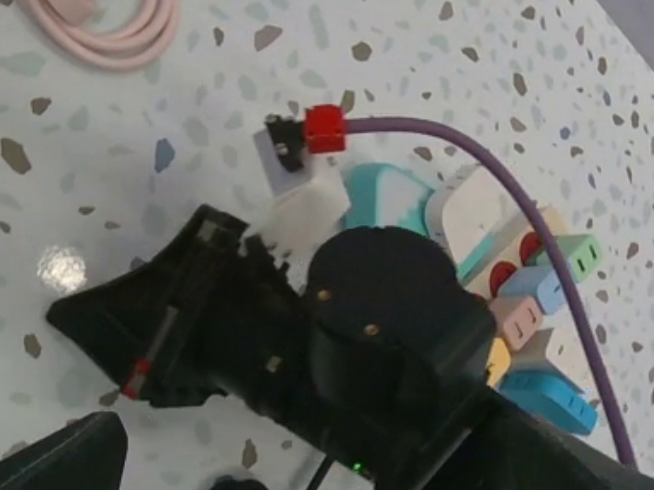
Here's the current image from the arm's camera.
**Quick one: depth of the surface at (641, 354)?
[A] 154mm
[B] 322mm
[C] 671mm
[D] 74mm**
C

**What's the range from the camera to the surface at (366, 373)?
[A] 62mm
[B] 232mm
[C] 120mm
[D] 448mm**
B

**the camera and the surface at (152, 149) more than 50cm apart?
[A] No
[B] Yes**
A

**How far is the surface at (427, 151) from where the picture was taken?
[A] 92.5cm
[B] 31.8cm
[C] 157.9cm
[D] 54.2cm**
D

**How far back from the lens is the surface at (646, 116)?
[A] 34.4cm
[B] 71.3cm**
B

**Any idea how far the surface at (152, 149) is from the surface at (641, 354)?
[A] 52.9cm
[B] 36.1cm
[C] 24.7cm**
A

